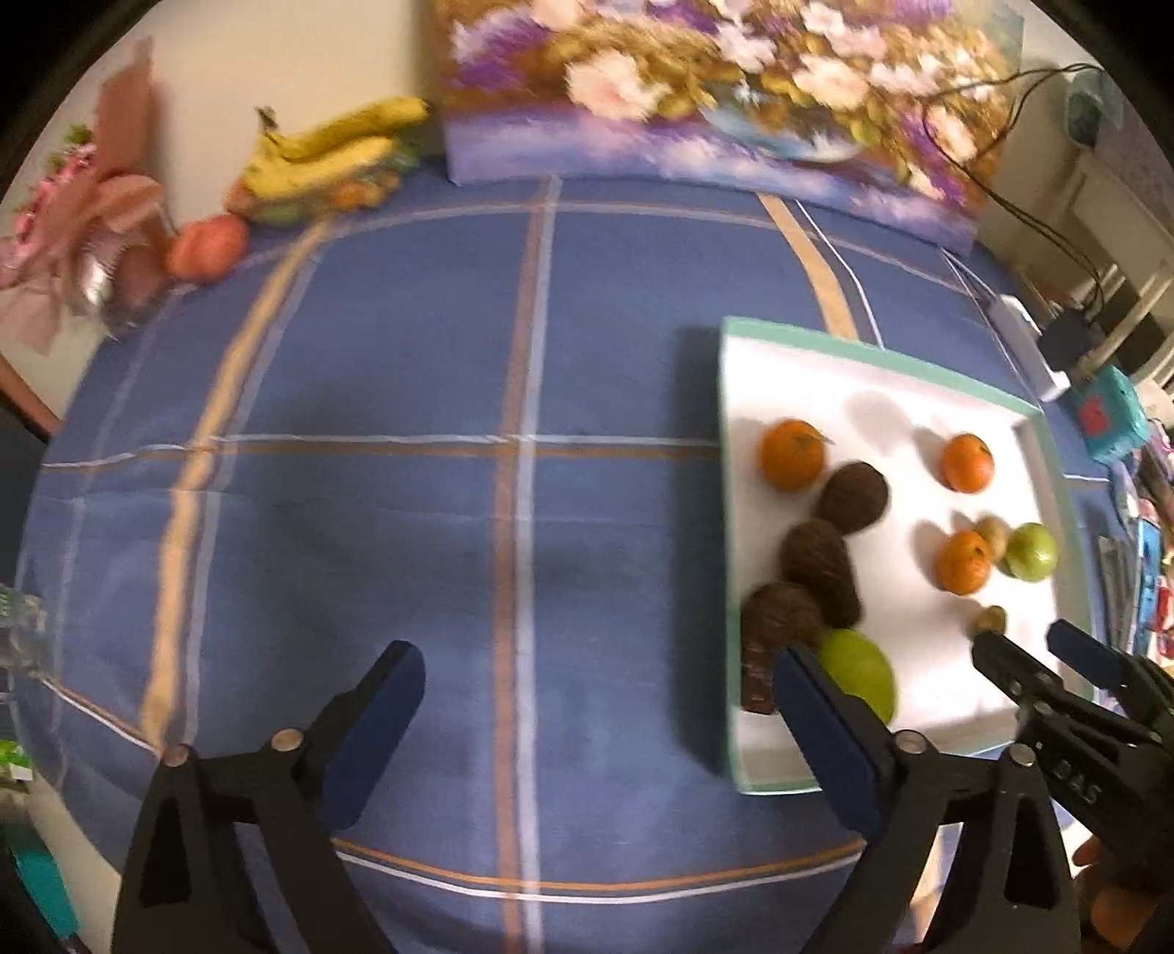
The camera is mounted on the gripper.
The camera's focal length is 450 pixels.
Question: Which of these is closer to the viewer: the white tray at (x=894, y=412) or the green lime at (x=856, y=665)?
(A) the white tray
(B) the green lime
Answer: B

